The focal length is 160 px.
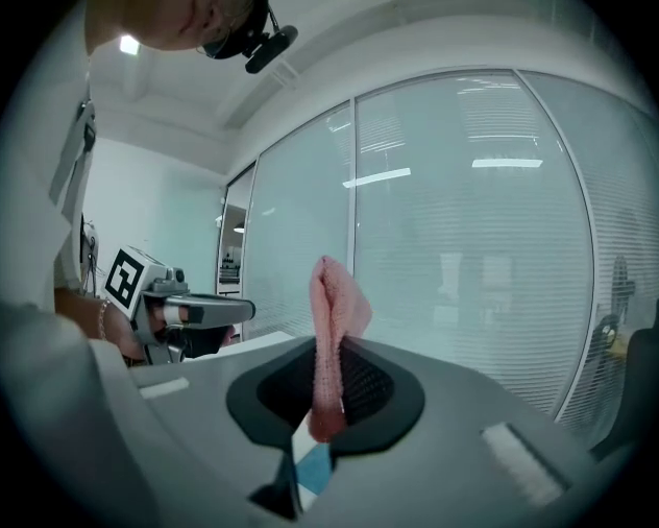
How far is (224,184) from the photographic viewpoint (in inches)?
75.86

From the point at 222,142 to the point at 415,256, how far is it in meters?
3.019

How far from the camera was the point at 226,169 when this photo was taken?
1921mm

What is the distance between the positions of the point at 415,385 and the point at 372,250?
64.6 cm

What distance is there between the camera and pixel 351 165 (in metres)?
0.750

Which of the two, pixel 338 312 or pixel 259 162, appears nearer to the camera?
pixel 338 312

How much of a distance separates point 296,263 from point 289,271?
0.276ft

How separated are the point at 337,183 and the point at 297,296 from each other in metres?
0.697

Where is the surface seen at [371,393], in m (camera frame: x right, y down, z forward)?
(0.023, 0.071, 0.071)

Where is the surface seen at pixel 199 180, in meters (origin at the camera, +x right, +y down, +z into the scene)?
(-1.832, -1.167, 1.670)

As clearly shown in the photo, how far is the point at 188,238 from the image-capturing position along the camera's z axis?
1647mm

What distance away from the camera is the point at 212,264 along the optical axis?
189.9cm

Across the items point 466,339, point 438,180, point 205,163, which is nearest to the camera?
point 466,339

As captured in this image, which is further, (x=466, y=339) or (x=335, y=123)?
(x=335, y=123)

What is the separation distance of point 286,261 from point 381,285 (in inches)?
24.78

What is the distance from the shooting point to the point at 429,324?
522mm

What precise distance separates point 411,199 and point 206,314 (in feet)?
2.342

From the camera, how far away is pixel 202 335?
143 millimetres

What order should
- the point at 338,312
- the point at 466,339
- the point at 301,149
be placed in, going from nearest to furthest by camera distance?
the point at 338,312
the point at 466,339
the point at 301,149

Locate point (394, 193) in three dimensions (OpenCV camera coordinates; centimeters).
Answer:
(28.4, -30.4, 61.8)

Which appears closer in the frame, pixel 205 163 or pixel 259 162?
pixel 259 162

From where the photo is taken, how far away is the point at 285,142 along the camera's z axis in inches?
44.67

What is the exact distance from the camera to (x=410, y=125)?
0.563m
